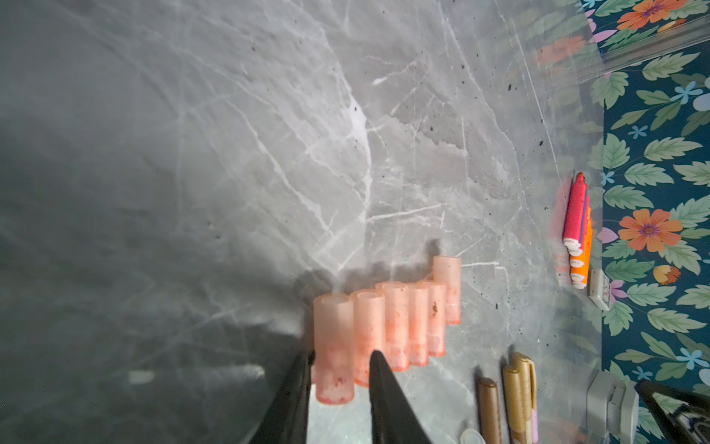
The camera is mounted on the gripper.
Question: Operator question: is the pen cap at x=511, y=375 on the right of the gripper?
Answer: Yep

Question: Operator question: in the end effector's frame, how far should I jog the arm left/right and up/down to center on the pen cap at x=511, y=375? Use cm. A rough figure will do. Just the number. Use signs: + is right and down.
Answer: (14, 11)

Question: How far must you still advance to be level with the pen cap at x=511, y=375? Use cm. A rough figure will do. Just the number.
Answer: 7

